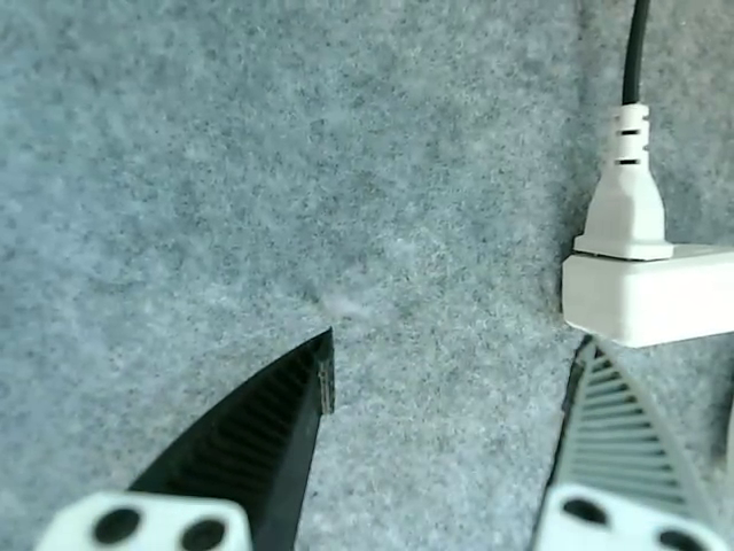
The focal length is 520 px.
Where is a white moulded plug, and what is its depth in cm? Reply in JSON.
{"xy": [625, 201], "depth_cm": 13.0}
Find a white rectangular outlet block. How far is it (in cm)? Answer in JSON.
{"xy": [648, 296], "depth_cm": 12.5}
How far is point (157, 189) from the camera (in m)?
0.13
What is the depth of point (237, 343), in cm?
13.4
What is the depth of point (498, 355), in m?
0.15
